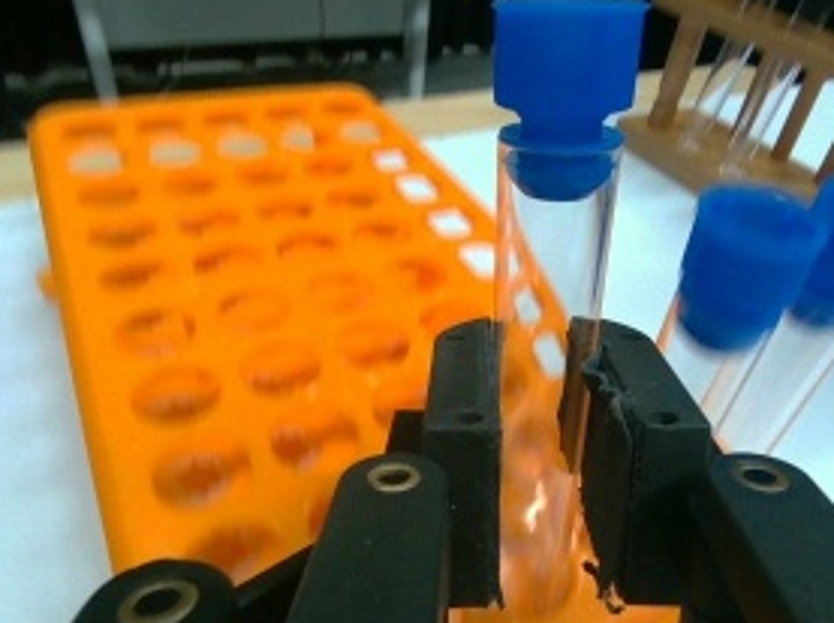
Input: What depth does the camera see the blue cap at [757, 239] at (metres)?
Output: 0.081 m
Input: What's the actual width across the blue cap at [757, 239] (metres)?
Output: 0.016 m
